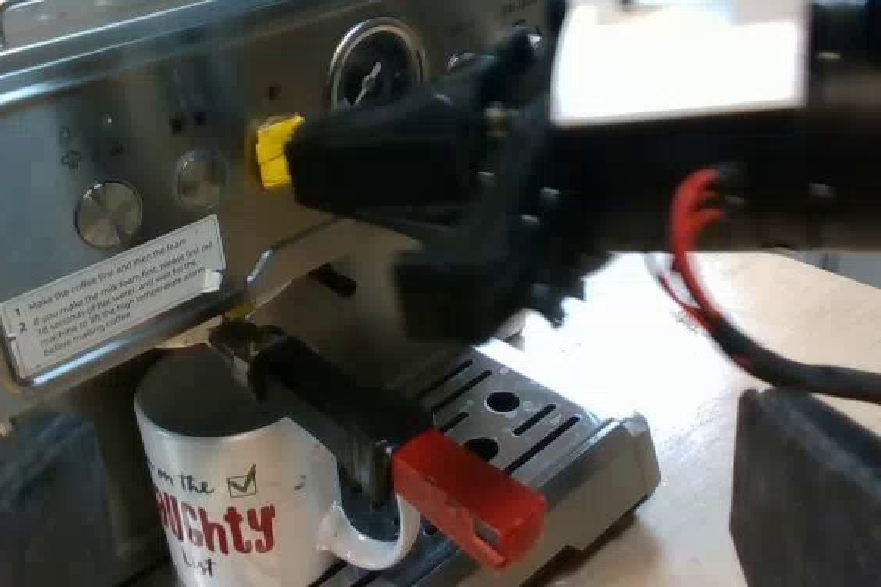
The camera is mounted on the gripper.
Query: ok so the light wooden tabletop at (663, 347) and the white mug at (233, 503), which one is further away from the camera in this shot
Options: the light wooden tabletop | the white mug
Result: the light wooden tabletop
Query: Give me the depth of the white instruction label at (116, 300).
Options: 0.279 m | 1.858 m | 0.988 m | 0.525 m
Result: 0.279 m
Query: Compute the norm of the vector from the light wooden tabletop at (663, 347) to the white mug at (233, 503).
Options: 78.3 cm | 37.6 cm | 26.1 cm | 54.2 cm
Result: 37.6 cm
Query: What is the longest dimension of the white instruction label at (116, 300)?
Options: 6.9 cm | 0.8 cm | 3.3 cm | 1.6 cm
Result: 6.9 cm
